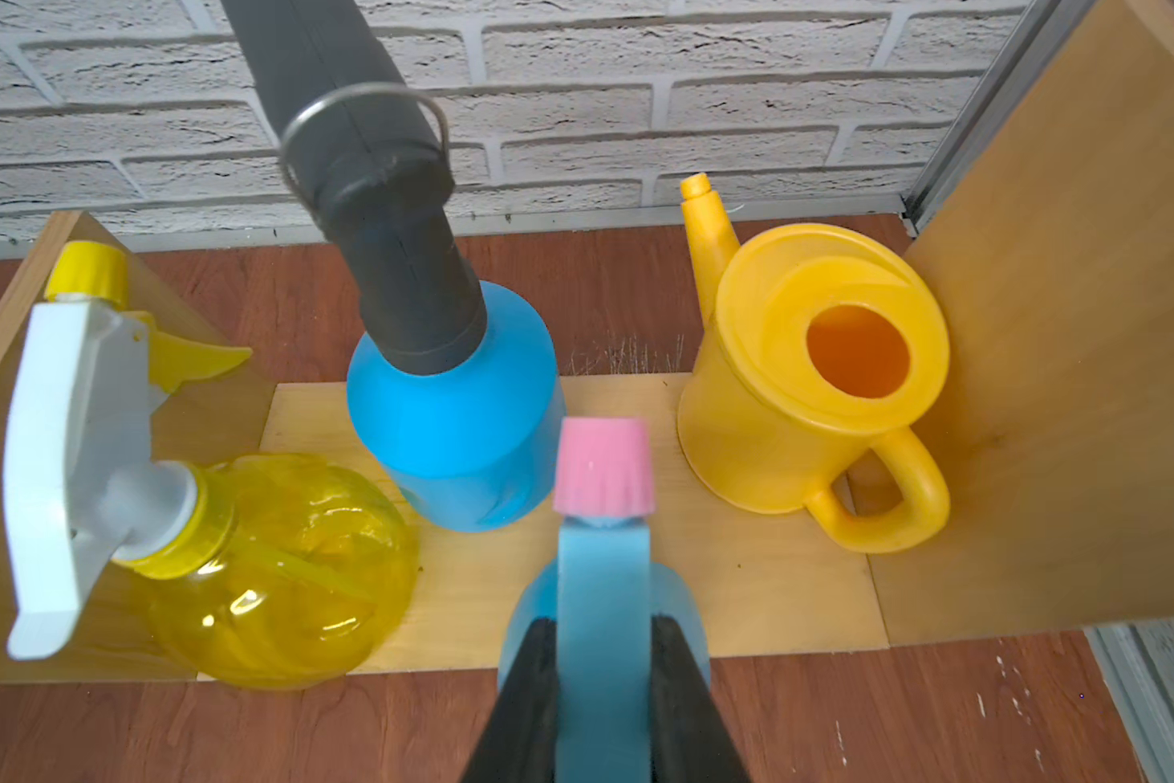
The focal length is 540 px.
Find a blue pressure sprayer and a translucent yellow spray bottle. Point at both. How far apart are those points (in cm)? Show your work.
Blue pressure sprayer: at (455, 403), depth ≈ 20.9 cm
Translucent yellow spray bottle: at (268, 547), depth ≈ 19.5 cm
Offset across the image ≈ 7.9 cm
Depth offset = 20.9 - 19.5 = 1.4 cm
Distance = √(offset across the image² + depth offset²) = √(7.9² + 1.4²) = 8.0 cm
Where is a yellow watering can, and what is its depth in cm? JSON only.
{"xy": [776, 430], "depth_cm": 22.1}
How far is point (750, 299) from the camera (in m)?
0.23
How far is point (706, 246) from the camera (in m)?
0.27
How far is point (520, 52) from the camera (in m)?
0.40
